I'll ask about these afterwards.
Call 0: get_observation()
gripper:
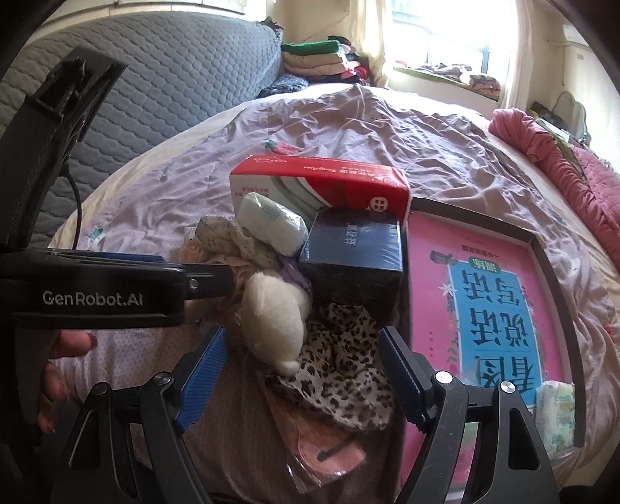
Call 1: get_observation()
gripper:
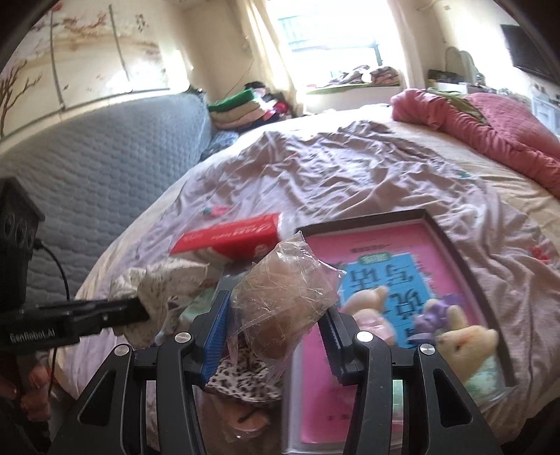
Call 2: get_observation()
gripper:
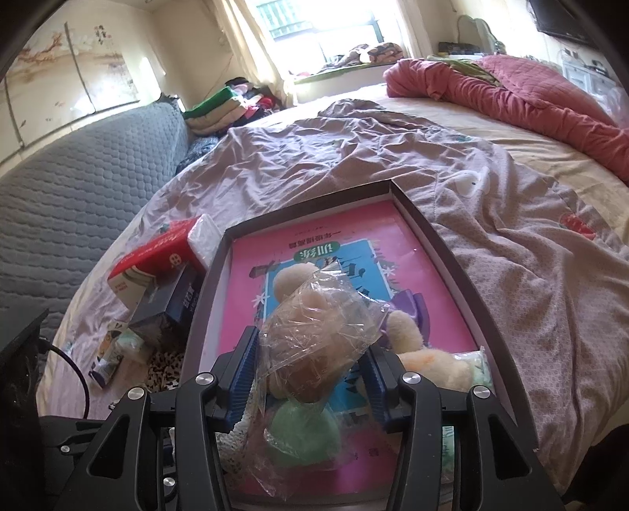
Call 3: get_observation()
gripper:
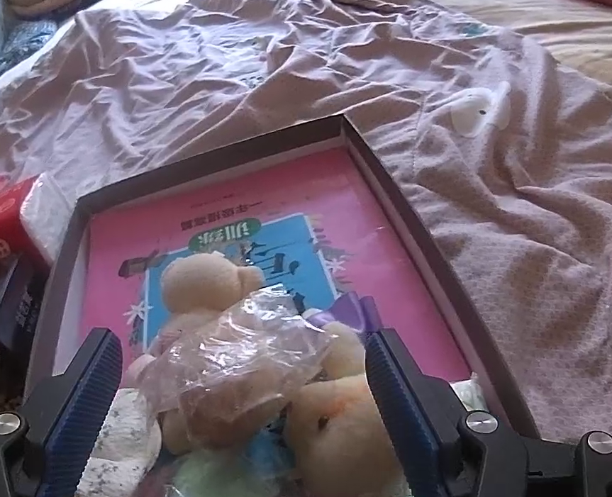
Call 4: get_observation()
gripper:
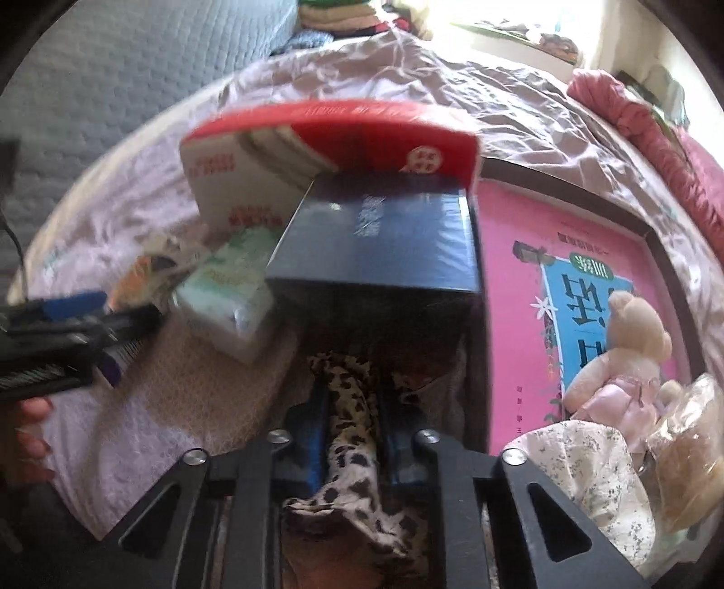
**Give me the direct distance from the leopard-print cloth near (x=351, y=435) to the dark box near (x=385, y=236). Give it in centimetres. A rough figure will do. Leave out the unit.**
7

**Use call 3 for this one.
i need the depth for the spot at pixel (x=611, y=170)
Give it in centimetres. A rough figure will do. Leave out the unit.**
26

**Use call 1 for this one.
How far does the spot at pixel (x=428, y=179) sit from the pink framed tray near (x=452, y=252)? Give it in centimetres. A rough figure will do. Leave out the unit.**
27

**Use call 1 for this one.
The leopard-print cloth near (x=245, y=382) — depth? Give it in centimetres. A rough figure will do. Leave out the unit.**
17

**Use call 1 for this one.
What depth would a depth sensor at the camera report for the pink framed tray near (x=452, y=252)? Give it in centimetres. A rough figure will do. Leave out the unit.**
22

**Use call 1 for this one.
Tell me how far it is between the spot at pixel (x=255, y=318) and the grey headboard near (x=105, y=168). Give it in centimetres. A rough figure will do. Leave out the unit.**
90

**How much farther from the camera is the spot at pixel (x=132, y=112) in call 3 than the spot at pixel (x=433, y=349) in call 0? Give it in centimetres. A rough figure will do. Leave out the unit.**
33

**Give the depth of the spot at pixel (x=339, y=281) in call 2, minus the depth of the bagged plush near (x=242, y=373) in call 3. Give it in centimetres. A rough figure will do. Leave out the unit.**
-3

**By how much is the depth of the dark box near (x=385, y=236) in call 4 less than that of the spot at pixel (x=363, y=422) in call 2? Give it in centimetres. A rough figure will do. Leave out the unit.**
3

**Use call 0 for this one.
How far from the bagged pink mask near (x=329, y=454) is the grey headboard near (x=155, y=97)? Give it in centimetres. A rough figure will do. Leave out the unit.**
88

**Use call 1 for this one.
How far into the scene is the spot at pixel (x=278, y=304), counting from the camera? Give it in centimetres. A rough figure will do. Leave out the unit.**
9

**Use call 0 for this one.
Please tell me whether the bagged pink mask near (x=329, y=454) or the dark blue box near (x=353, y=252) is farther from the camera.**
dark blue box

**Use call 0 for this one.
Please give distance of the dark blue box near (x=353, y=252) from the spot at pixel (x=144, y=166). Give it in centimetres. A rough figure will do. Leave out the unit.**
52

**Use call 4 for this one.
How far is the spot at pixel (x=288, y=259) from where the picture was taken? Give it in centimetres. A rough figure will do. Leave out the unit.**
10

